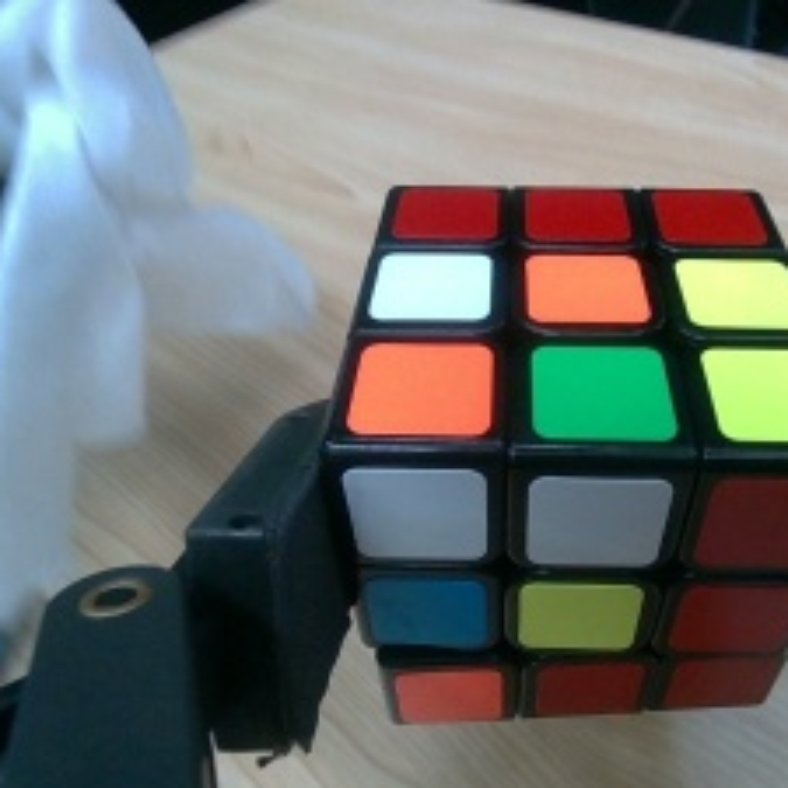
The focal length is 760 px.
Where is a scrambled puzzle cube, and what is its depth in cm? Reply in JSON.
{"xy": [600, 446], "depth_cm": 7.4}
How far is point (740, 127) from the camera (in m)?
0.320
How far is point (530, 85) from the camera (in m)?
0.368
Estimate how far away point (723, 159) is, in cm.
30.4
